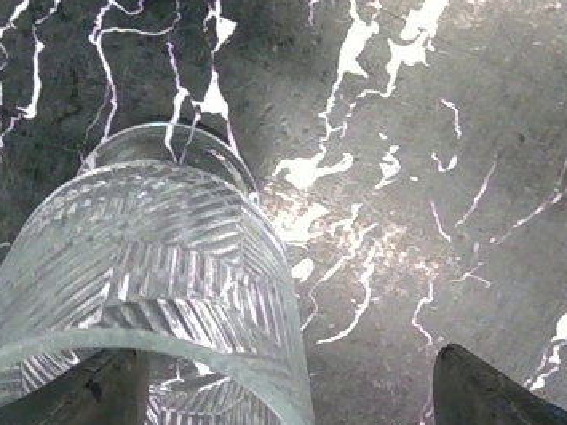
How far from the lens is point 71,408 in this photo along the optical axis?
0.336ft

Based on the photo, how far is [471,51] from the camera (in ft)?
0.66

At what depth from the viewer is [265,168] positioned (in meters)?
0.21

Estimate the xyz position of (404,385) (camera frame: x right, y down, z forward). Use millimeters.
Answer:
(45, 64, 251)

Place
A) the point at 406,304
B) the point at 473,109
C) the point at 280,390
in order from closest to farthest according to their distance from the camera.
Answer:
the point at 280,390
the point at 473,109
the point at 406,304

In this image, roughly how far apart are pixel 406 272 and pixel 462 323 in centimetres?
3.1

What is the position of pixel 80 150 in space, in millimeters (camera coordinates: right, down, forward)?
(-59, -18, 204)

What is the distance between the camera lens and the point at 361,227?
0.22 meters

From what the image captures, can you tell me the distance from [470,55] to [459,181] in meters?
0.04

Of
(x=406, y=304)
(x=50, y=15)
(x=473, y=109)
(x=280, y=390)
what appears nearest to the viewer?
(x=280, y=390)

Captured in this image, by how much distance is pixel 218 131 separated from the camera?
0.20 meters

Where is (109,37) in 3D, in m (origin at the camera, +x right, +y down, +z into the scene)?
(-0.047, -0.047, 0.191)

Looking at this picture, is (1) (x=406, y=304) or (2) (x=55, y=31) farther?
(1) (x=406, y=304)

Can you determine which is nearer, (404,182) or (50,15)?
(50,15)

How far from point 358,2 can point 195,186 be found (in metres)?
0.08

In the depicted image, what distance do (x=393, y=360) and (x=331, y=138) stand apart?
0.288 feet

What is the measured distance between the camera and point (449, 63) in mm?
202

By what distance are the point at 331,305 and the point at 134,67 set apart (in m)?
0.10

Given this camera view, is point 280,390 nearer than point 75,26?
Yes

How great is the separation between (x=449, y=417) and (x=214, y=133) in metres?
0.11

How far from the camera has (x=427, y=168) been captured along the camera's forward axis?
0.704ft

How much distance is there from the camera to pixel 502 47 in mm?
201

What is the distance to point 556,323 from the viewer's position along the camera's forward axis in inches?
9.61
